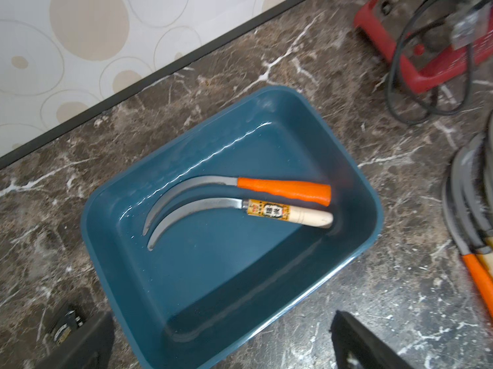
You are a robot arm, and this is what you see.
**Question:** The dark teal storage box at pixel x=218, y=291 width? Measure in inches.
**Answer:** 9.8

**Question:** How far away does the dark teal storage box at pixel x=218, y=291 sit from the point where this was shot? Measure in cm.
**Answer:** 32.9

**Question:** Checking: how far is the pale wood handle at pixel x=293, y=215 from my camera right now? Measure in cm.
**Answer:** 32.9

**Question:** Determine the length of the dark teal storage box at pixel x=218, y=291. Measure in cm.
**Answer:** 35.1

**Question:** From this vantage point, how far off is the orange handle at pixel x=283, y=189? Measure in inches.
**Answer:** 13.6

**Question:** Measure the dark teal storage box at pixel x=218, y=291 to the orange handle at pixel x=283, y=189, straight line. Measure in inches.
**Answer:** 6.9

